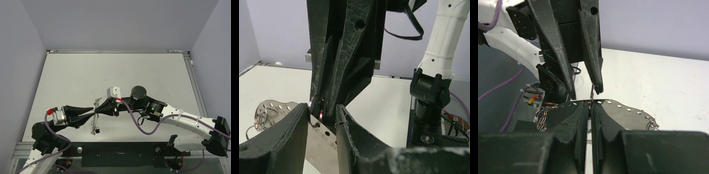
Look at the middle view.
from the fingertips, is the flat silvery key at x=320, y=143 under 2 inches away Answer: yes
